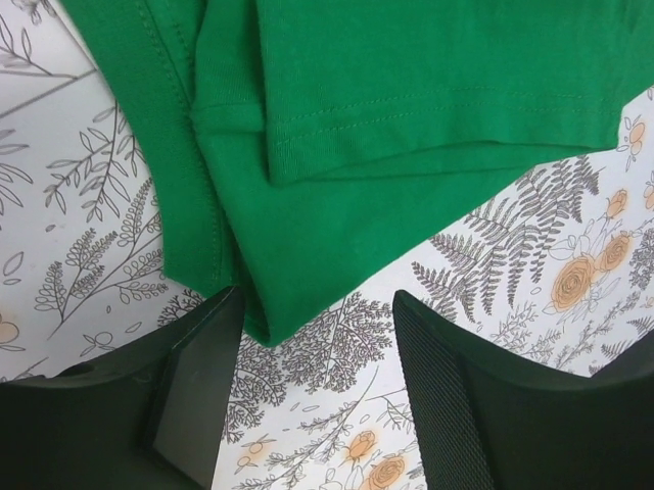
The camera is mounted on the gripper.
Moving straight along its axis, the tool tip reaches the level of the green cloth located at [317, 135] after 35 millimeters.
